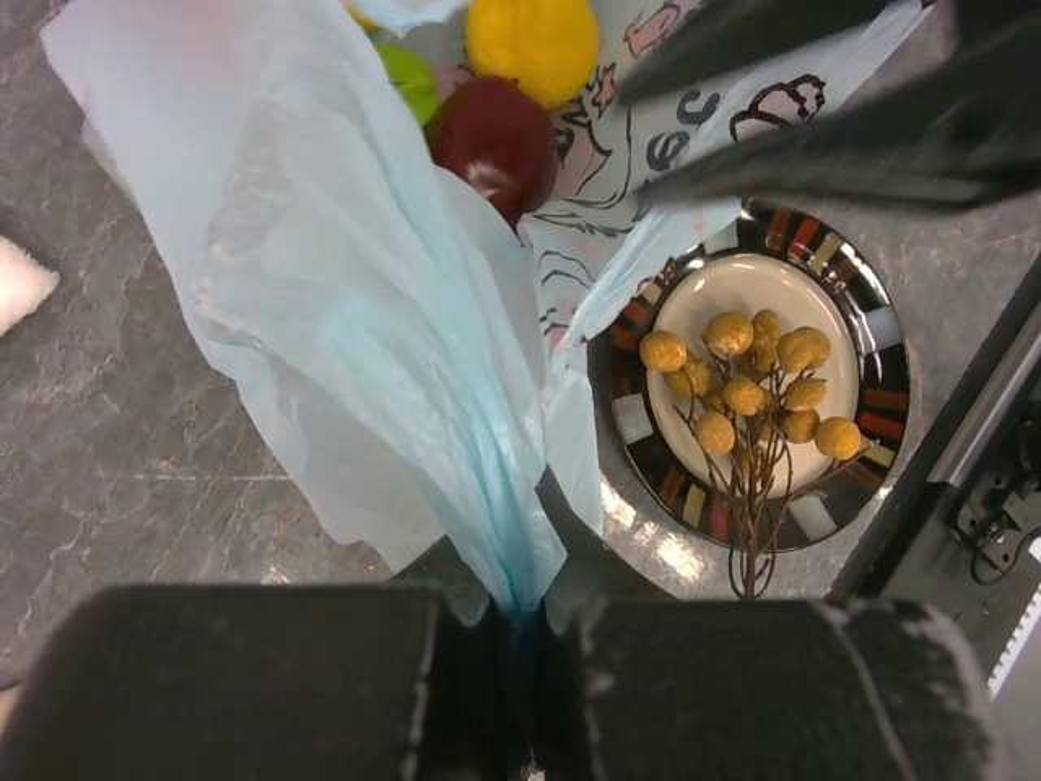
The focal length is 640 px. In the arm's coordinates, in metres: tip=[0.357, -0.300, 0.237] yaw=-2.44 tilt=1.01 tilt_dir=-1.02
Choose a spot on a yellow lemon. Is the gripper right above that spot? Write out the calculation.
Yellow lemon: pixel (532, 41)
Spot straight below the gripper: (433, 467)
Offset right in the picture ≈ 0.043 m
Offset up in the picture ≈ 0.227 m
Picture right, in the arm's axes = (cos(yaw), sin(yaw)) = (cos(-2.44), sin(-2.44)) = (-0.764, -0.645)
Picture up, in the arm's axes = (-sin(yaw), cos(yaw)) = (0.645, -0.764)
Move = offset right * picture right + offset up * picture up = 0.043 * (-0.764, -0.645) + 0.227 * (0.645, -0.764) = (0.114, -0.201) m
Goal = tip + move = (0.357, -0.300) + (0.114, -0.201) = (0.471, -0.501) m
Length of the move = sqrt(0.114^2 + (-0.201)^2) = 0.231 m
Lined up (within 0.02 m)? 0.231 >= 0.02, so no
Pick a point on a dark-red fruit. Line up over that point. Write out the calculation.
Dark-red fruit: pixel (492, 139)
Spot straight below the gripper: (433, 467)
Offset right in the picture ≈ 0.019 m
Offset up in the picture ≈ 0.163 m
Picture right, in the arm's axes = (cos(yaw), sin(yaw)) = (cos(-2.44), sin(-2.44)) = (-0.764, -0.645)
Picture up, in the arm's axes = (-sin(yaw), cos(yaw)) = (0.645, -0.764)
Move = offset right * picture right + offset up * picture up = 0.019 * (-0.764, -0.645) + 0.163 * (0.645, -0.764) = (0.091, -0.137) m
Goal = tip + move = (0.357, -0.300) + (0.091, -0.137) = (0.448, -0.437) m
Length of the move = sqrt(0.091^2 + (-0.137)^2) = 0.164 m
Lined up before moving (within 0.02 m)? 0.164 >= 0.02, so no
